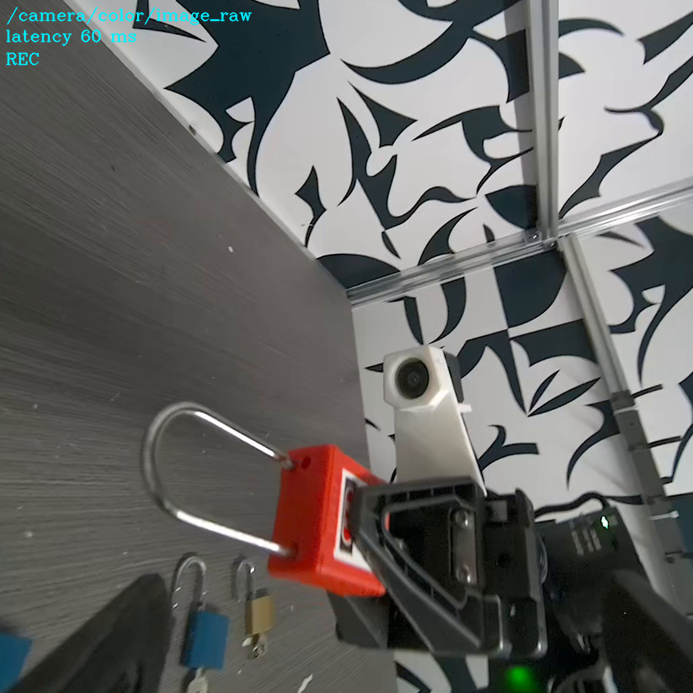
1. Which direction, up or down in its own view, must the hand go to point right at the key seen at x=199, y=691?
down
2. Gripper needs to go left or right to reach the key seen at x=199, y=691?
left
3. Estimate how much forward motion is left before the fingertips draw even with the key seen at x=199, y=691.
0.134 meters
